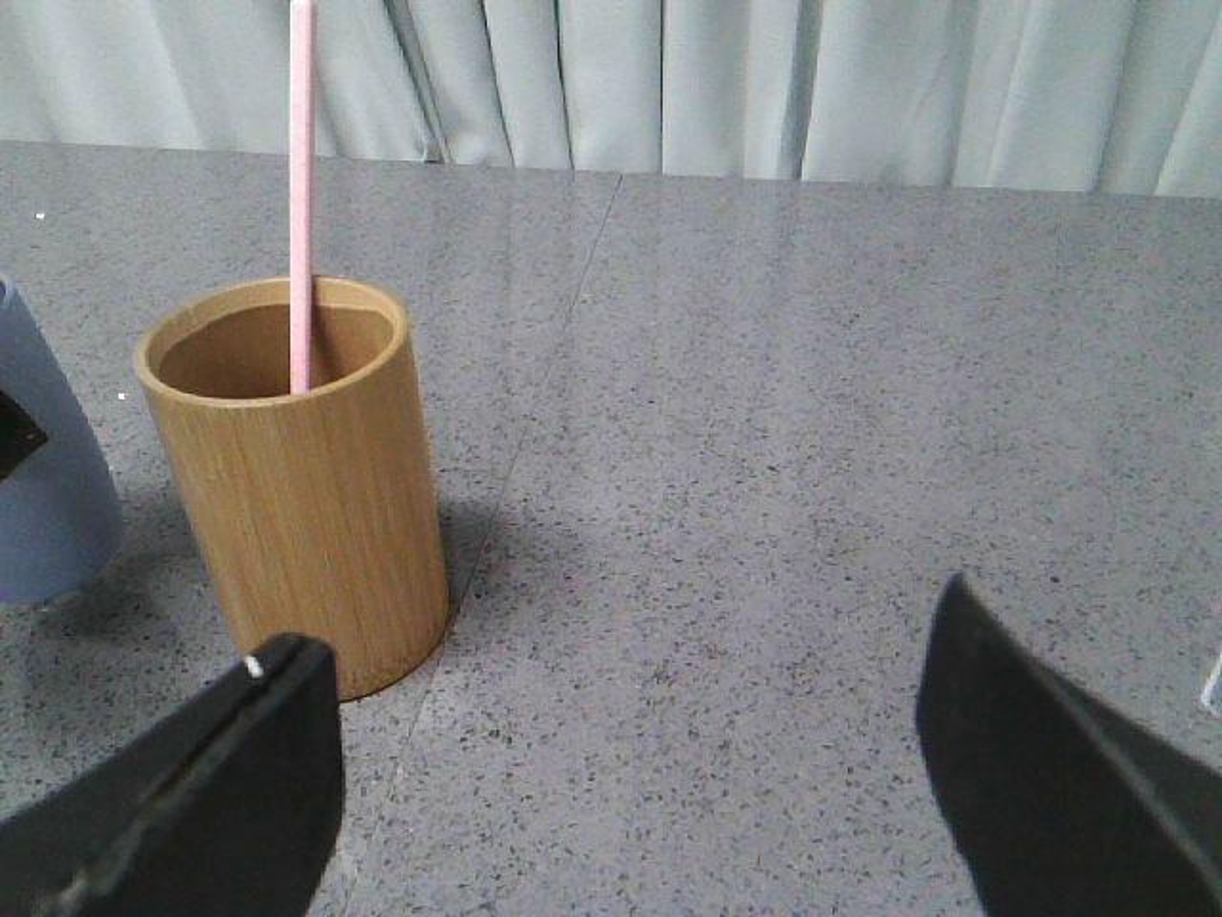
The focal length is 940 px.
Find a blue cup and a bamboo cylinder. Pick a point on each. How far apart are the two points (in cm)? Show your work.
Blue cup: at (62, 520), depth ≈ 32.6 cm
Bamboo cylinder: at (308, 488), depth ≈ 28.3 cm
Difference in the image plane ≈ 9.9 cm
Depth difference = 32.6 − 28.3 = 4.3 cm
Straight-line distance = √(difference in the image plane² + depth difference²) = √(9.9² + 4.3²) = 10.8 cm
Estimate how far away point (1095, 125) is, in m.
0.674
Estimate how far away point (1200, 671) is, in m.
0.347
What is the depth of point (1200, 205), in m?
0.678
